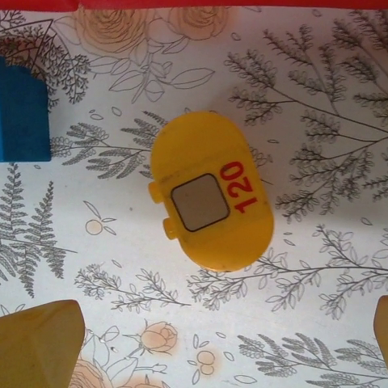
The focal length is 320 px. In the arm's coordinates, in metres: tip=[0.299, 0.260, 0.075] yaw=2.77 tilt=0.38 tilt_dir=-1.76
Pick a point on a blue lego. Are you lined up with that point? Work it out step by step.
Blue lego: pixel (6, 109)
Where the gripper would land: (234, 279)
Offset right in the image ≈ -0.091 m
Offset up in the image ≈ 0.069 m
Image right, in the arm's axes = (cos(yaw), sin(yaw)) = (cos(2.77), sin(2.77)) = (-0.932, 0.363)
Image up, in the arm's axes = (-sin(yaw), cos(yaw)) = (-0.363, -0.932)
Move = offset right × image right + offset up × image up = -0.091 × (-0.932, 0.363) + 0.069 × (-0.363, -0.932) = (0.060, -0.097) m
New position = tip + move = (0.299, 0.260) + (0.060, -0.097) = (0.359, 0.163) m
Distance to move = √(0.060² + (-0.097)²) = 0.114 m
Lined up (within 0.02 m)? 0.114 ≥ 0.02, so no
